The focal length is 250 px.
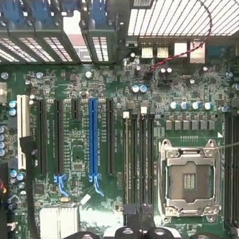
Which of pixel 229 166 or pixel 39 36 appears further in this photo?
pixel 229 166

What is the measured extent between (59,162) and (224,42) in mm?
235

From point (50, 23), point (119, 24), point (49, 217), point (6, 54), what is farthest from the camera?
point (49, 217)

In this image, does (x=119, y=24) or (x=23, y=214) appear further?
(x=23, y=214)

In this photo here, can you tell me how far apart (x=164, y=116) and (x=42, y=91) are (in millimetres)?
152

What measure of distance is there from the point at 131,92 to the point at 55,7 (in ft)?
0.458

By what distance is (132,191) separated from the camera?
11.81 inches

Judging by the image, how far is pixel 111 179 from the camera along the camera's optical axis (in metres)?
0.303

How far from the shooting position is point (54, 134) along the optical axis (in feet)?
0.984

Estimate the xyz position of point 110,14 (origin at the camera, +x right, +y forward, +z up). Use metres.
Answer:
(-0.007, 0.195, 0.081)

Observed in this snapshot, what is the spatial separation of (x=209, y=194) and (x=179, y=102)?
11.9 centimetres

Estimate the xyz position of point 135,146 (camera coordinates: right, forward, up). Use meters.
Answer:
(0.019, 0.299, -0.033)

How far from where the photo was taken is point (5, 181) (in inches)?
11.35

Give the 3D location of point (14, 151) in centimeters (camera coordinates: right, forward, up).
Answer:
(-12.8, 30.2, -3.9)

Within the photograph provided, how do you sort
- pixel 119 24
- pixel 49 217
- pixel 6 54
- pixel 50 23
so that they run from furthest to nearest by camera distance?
pixel 49 217
pixel 6 54
pixel 119 24
pixel 50 23

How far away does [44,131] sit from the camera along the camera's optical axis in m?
0.300

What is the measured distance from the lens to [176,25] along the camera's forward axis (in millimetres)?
240

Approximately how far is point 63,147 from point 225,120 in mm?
200

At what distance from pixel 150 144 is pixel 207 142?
71 mm

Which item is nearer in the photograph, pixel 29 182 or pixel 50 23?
pixel 50 23

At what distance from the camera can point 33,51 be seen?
0.248 metres

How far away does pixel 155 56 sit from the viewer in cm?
29.5

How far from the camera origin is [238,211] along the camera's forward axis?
30.2cm
